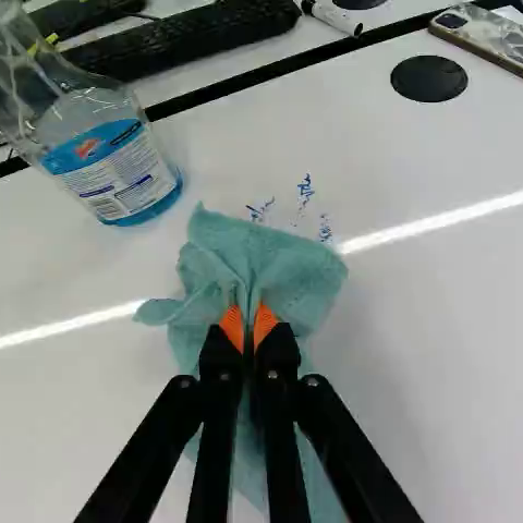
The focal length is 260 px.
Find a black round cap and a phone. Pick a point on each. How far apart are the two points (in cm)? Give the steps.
Black round cap: at (429, 80), depth: about 32.3 cm
Phone: at (500, 40), depth: about 31.5 cm
Offset across the image: about 11.0 cm
Depth offset = 32.3 - 31.5 = 0.8 cm
Total distance = sqrt(offset across the image^2 + depth offset^2) = sqrt(11.0^2 + 0.8^2) = 11.0 cm
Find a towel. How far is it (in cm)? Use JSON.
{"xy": [269, 263], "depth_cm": 15.8}
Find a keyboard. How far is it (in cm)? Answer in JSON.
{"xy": [183, 37], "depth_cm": 38.7}
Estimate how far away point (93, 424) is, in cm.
24.0
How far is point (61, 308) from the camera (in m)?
0.29
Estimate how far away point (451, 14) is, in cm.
34.7
